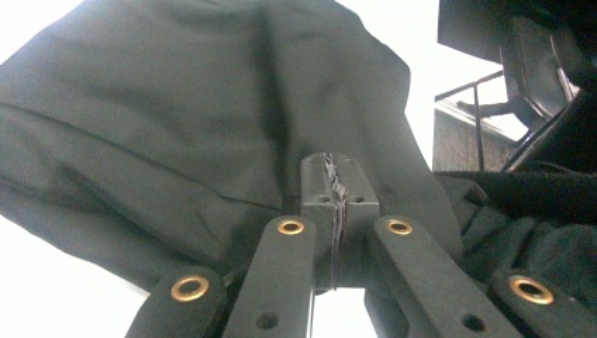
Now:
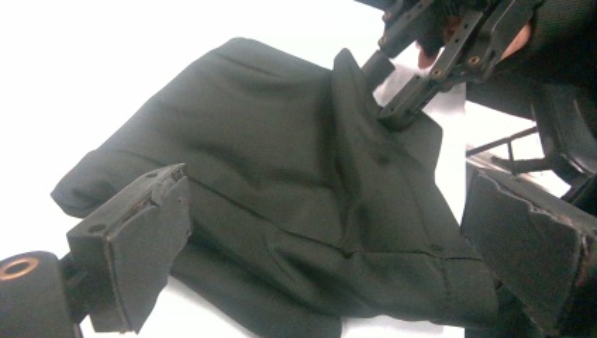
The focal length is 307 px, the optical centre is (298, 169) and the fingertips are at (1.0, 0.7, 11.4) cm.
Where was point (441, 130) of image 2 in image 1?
[408, 68]
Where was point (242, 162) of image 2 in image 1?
[169, 111]
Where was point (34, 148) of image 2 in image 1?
out of view
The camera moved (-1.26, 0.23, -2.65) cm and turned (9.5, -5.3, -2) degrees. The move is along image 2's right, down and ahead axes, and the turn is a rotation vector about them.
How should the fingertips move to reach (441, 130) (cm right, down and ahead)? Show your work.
In image 1: (408, 68)
Lens distortion: small
Corrected for the turn = (408, 68) rotated by (-9.5, 5.3, 2) degrees = (439, 124)
Parallax in y = 124 − 130 = -6 px, too small to triangulate
Estimated depth ≈ 24.2 cm
Right of the camera = (x − centre x) × depth / focal length = (441 − 298) × 24.2 / 307 = 11.3 cm
Down from the camera = (y − centre y) × depth / focal length = (130 − 169) × 24.2 / 307 = -3.1 cm
Offset = (right, down, depth) − fingertips = (11.3, -3.1, 24.2) − (1.0, 0.7, 11.4) = (10.3, -3.8, 12.8) cm
Between the fingers? no
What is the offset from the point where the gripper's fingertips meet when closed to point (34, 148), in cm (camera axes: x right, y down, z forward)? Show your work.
In image 1: out of view, so can't triangulate
Estimated depth ≈ 17.3 cm
Right of the camera ≈ -15.1 cm
Down from the camera ≈ -1.2 cm
Offset = (right, down, depth) − fingertips = (-15.1, -1.2, 17.3) − (1.0, 0.7, 11.4) = (-16.1, -1.9, 5.9) cm
Between the fingers? no
